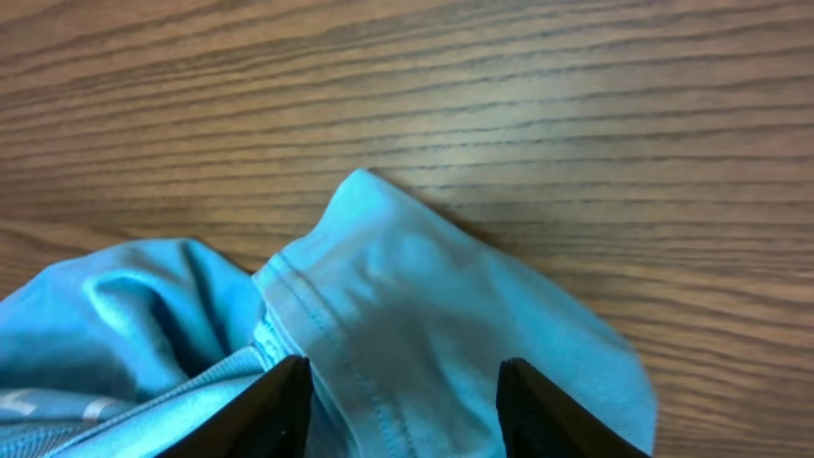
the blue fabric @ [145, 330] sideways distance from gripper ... 111 mm left
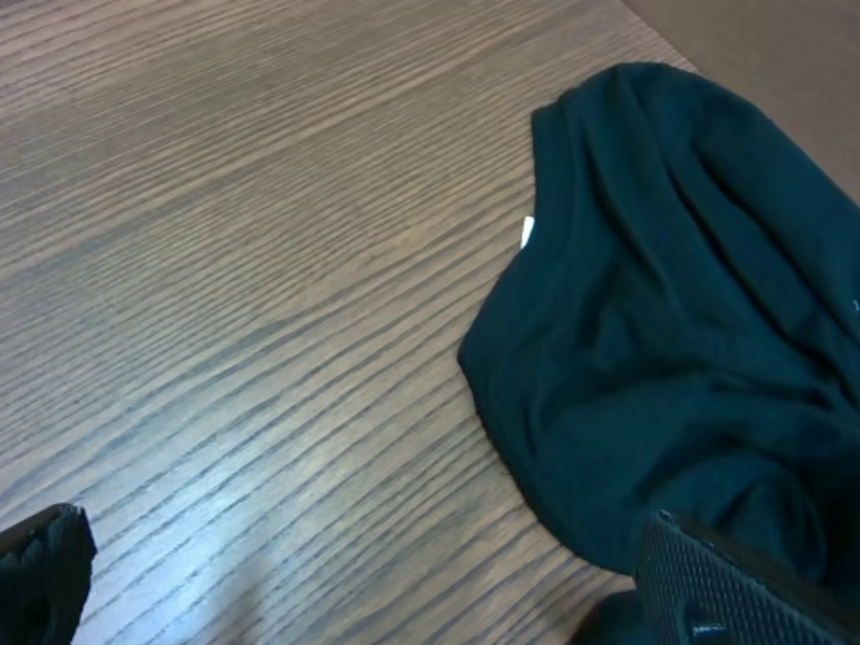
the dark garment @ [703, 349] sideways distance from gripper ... 159 mm right
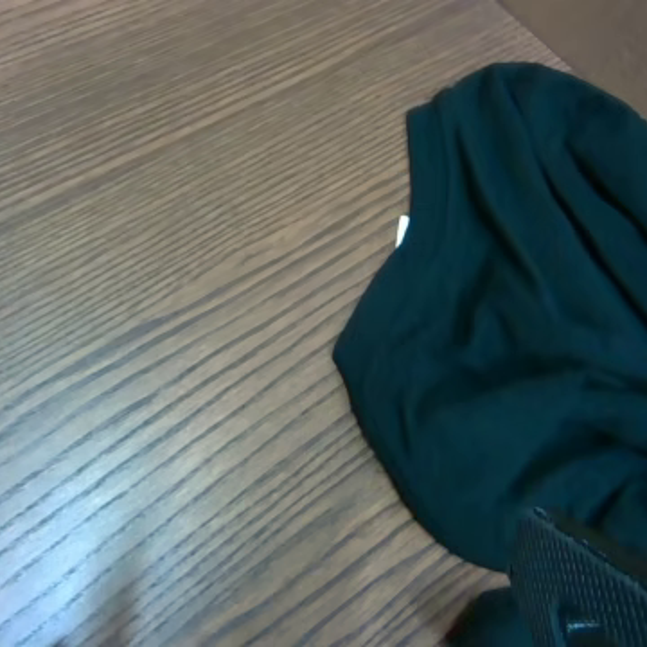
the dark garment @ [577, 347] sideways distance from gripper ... 159 mm right
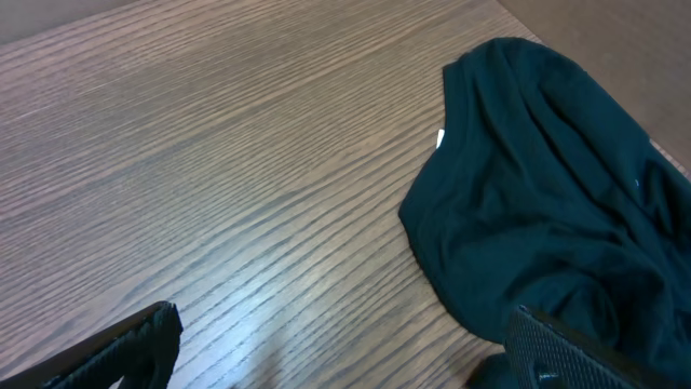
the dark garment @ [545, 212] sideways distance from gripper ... 159 mm right
